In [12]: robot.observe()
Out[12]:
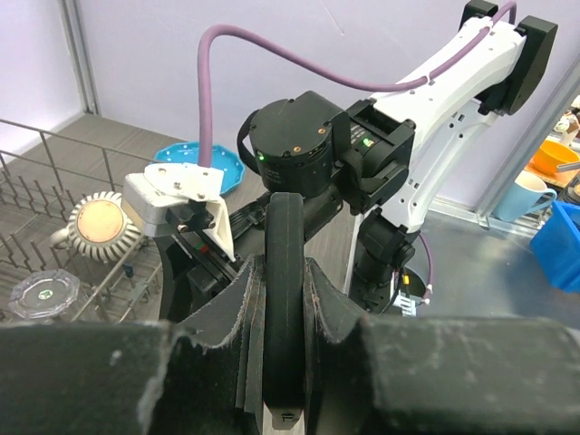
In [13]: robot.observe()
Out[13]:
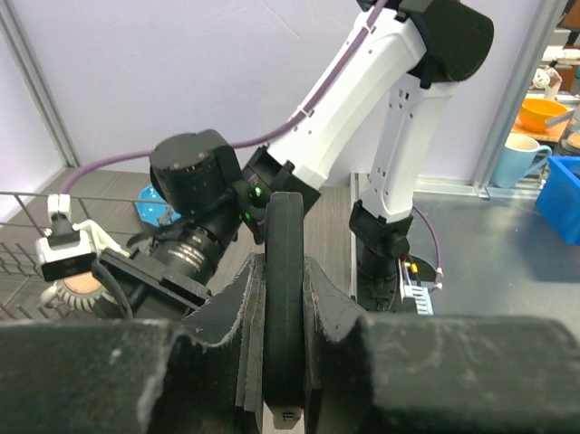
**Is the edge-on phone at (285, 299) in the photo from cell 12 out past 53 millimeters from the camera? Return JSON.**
{"estimate": true}

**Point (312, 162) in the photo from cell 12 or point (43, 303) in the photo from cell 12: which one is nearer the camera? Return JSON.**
{"estimate": "point (312, 162) in the photo from cell 12"}

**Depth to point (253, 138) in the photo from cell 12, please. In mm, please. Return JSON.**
{"estimate_mm": 233}

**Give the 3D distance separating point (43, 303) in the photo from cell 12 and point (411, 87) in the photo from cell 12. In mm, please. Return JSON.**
{"estimate_mm": 436}

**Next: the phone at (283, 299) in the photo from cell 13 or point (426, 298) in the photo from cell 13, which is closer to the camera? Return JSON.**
{"estimate": "phone at (283, 299) in the photo from cell 13"}

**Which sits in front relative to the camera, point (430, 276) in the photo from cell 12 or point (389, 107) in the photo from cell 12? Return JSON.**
{"estimate": "point (389, 107) in the photo from cell 12"}

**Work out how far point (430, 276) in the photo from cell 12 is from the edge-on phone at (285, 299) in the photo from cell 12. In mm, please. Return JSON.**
{"estimate_mm": 623}

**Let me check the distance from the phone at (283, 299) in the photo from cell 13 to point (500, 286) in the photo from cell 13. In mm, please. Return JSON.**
{"estimate_mm": 614}

